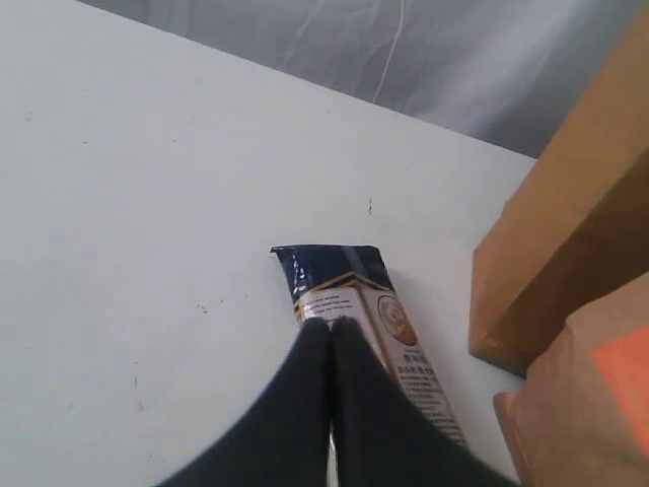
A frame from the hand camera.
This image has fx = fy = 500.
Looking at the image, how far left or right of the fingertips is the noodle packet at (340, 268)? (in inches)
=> 0.4 inches to the right.
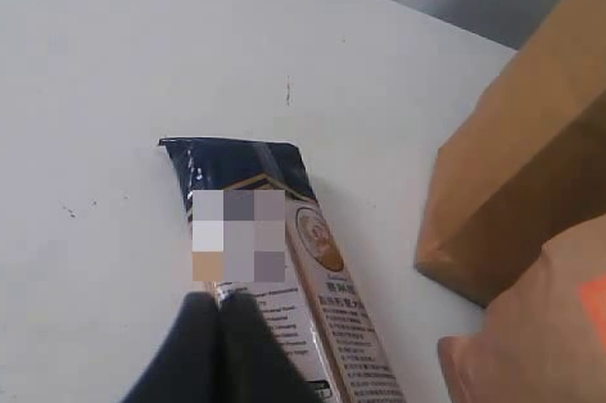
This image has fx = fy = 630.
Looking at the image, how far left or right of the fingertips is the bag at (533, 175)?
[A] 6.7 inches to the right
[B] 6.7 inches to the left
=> [A] 6.7 inches to the right
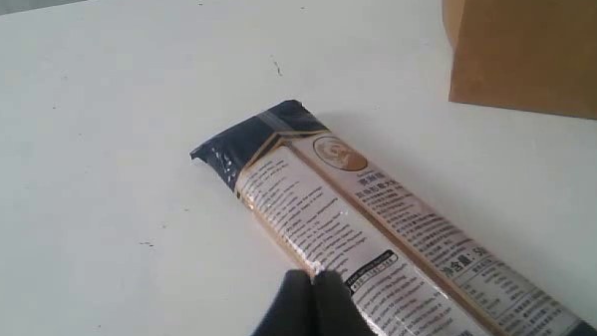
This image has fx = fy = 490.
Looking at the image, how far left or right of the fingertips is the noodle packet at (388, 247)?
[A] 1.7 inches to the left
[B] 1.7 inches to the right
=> [B] 1.7 inches to the right
